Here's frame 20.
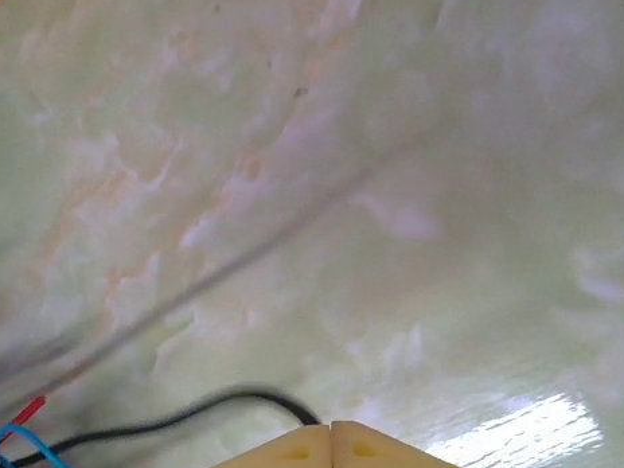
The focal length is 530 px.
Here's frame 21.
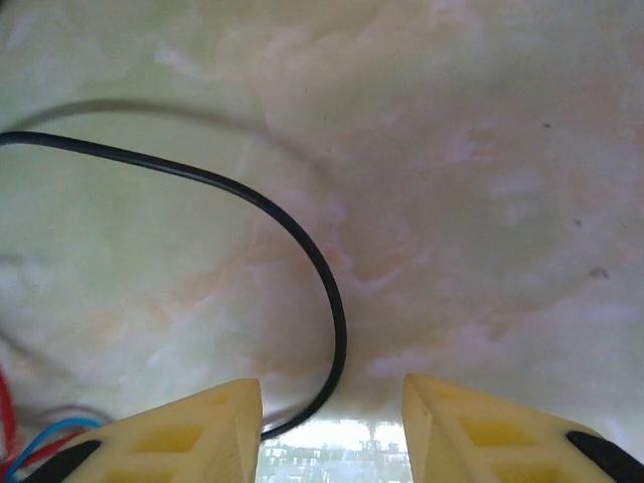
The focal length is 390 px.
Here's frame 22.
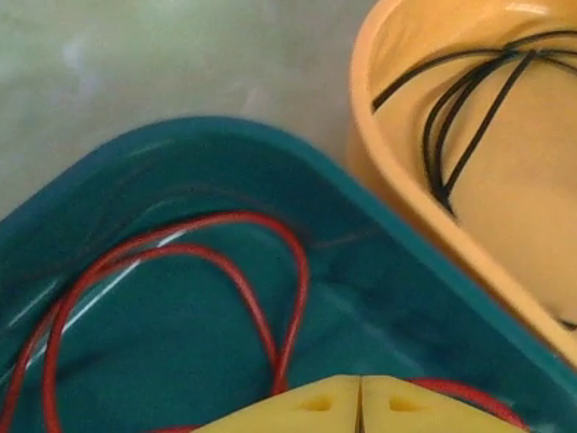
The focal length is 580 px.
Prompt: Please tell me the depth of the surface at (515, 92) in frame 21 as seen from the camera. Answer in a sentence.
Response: It's roughly 10.5 centimeters from the lens.

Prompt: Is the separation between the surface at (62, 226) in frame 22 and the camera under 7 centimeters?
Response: No.

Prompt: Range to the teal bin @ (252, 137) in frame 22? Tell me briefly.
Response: Close to 16.4 centimeters.

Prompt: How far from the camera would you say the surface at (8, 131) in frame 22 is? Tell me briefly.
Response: Roughly 22.5 centimeters from the viewpoint.

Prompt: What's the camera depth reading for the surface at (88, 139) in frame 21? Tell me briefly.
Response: Around 11.8 centimeters.

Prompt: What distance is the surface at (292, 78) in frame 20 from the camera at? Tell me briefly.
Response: 17.7 centimeters.

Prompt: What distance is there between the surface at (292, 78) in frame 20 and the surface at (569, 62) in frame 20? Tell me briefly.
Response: Approximately 8.7 centimeters.

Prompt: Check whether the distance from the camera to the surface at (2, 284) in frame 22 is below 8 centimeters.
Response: No.

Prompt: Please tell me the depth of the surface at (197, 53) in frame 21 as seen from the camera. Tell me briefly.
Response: Maybe 11.3 centimeters.

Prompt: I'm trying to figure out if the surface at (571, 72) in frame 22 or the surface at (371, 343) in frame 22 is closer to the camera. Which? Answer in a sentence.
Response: It looks like the surface at (371, 343) in frame 22 is nearer.

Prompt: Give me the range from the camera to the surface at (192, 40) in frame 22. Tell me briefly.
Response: About 24.3 centimeters.

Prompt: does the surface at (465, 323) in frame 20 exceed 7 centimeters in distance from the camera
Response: Yes.

